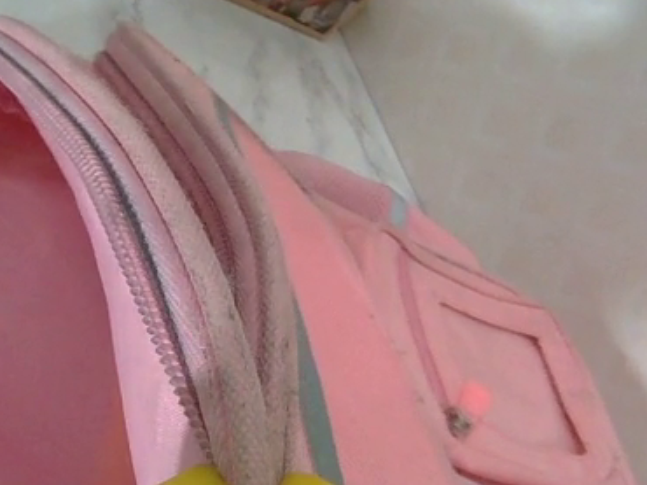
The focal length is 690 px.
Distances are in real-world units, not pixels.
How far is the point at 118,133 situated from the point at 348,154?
0.425 meters

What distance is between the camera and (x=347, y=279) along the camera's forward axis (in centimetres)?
24.7

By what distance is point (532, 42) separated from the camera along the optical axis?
49.8 cm

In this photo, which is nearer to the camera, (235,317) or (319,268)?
(235,317)

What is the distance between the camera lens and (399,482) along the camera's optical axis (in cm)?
19.6

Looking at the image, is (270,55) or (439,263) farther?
(270,55)

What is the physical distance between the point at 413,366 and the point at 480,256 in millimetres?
257

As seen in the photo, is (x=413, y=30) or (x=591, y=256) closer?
(x=591, y=256)

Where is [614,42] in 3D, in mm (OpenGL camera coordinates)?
(185, 128, -462)

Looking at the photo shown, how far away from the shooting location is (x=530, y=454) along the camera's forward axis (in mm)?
308

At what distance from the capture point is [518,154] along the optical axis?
50.8cm

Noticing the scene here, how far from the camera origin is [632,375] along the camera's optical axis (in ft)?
1.527

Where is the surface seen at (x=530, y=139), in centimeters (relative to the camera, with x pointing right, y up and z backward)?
(14.4, 7.2, -50.2)

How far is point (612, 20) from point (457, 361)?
274 mm

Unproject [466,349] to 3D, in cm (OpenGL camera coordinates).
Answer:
(6.6, -5.0, -33.3)

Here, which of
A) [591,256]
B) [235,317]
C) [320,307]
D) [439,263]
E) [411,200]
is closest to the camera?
[235,317]

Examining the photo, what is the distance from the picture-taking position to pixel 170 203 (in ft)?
0.302

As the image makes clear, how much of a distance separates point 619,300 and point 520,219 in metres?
0.085

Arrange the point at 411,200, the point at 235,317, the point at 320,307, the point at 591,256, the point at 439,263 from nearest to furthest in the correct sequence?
the point at 235,317
the point at 320,307
the point at 439,263
the point at 591,256
the point at 411,200

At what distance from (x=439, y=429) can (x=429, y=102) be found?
1.097ft

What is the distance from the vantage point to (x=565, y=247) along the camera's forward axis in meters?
0.489

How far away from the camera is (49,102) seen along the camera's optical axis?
0.102 meters

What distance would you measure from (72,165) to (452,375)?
0.773ft
